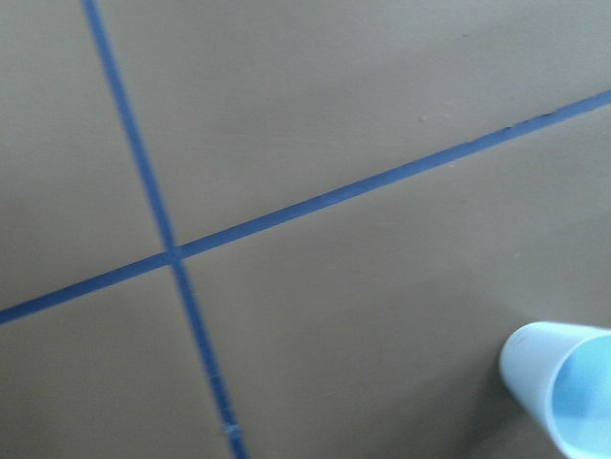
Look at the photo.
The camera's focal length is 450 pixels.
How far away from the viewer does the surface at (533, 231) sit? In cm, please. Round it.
I'd say 34 centimeters.

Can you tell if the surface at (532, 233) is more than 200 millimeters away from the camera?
yep

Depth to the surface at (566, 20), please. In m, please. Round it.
Estimated at 0.35 meters.

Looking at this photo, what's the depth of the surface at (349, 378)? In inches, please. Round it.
Maybe 13 inches.

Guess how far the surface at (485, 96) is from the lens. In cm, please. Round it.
Looks like 34 centimeters.

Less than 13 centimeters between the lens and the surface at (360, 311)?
nope

